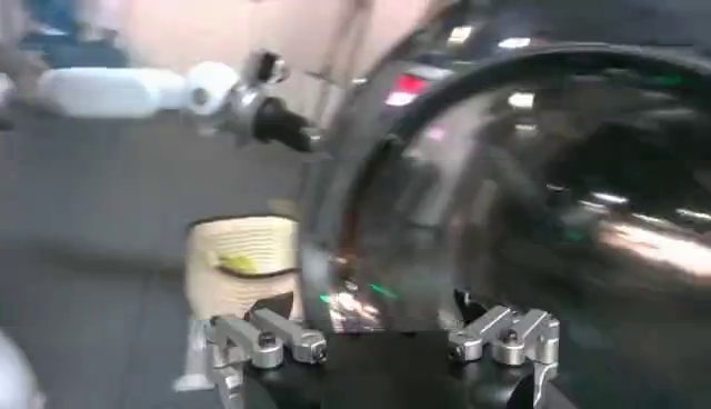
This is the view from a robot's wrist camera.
What depth would a depth sensor at the camera report for pixel <227, 250>, in centimetres? Round it. Just the number.
104

In this picture, how far from the camera is pixel <274, 230>, in centimetres? Round it. Just the number.
116

